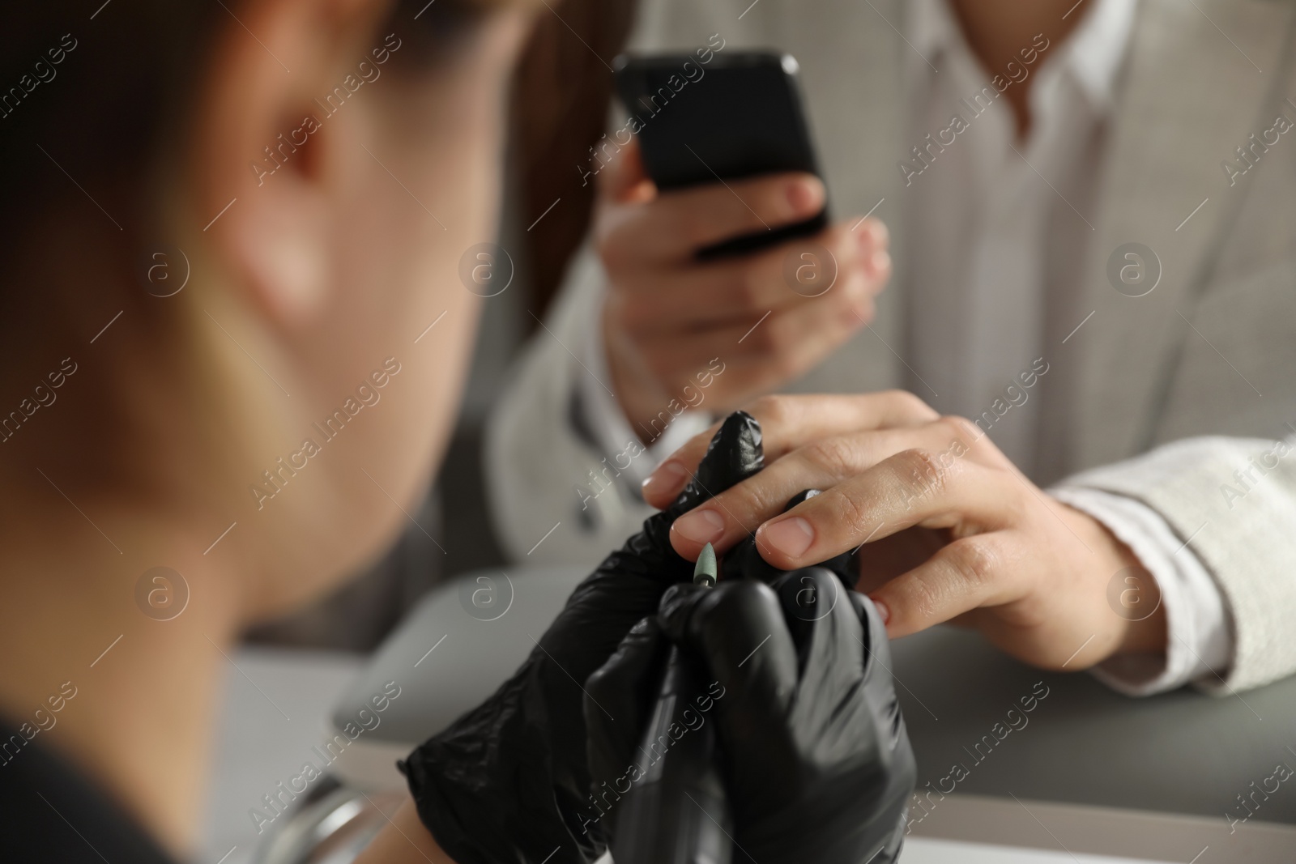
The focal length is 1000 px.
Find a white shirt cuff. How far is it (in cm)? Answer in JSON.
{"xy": [1178, 597], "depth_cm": 29.7}
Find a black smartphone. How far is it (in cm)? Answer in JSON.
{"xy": [719, 125], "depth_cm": 39.1}
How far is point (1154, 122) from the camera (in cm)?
49.1
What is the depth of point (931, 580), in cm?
26.6
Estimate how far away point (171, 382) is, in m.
0.56
